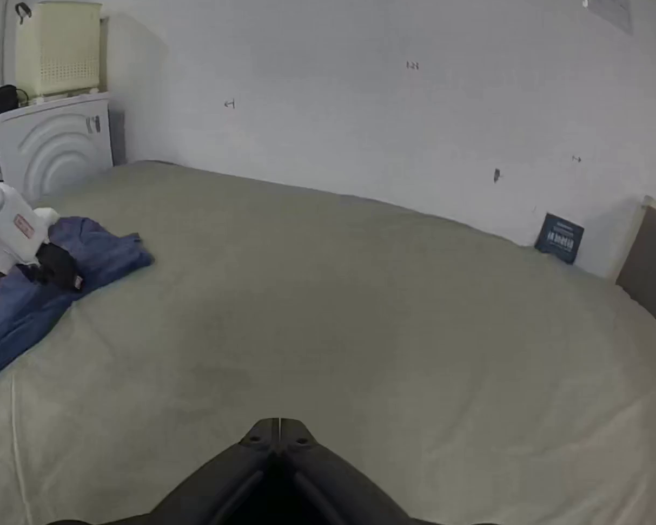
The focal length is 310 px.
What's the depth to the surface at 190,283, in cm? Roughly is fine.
The z-distance from the camera to the surface at 190,283 is 44cm.

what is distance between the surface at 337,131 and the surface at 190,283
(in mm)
Straight-line distance, the surface at 337,131 to the surface at 190,283: 778mm.

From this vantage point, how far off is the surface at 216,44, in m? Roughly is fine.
The surface at 216,44 lies at roughly 0.94m from the camera.

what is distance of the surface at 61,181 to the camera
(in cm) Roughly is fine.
The surface at 61,181 sits 89cm from the camera.

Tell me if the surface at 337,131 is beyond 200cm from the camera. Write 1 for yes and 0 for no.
0

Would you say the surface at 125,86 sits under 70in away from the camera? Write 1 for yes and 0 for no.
1

